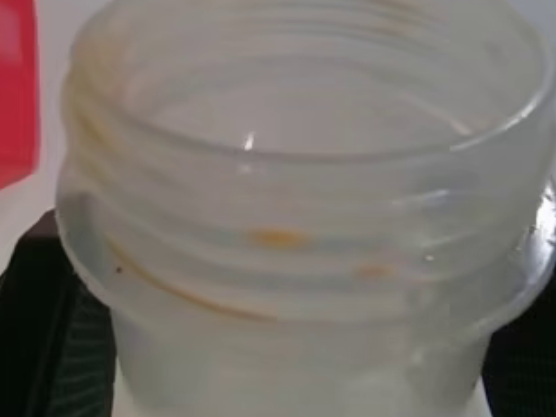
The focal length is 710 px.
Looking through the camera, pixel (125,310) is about 3 inches away.
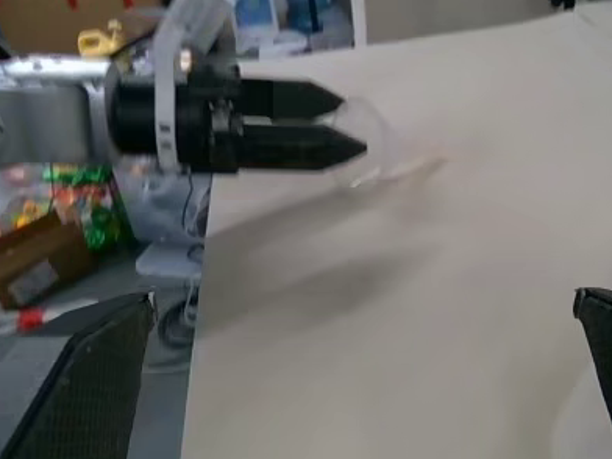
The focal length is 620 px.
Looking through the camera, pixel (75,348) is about 3 inches away.
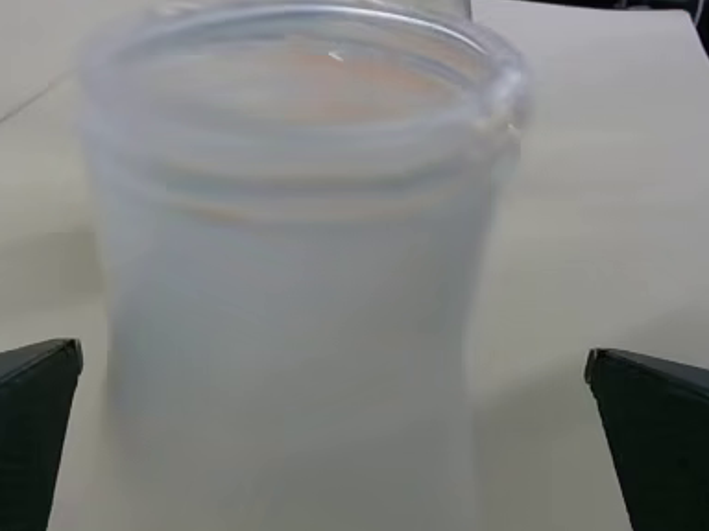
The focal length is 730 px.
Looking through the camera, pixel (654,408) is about 3 inches away.
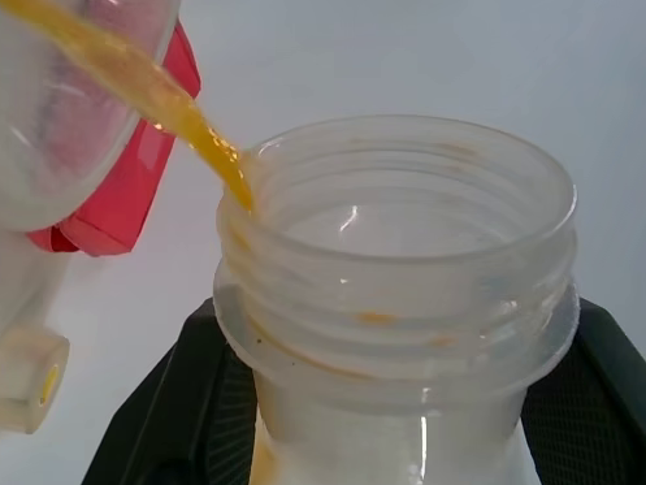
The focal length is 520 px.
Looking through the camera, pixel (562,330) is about 3 inches away.
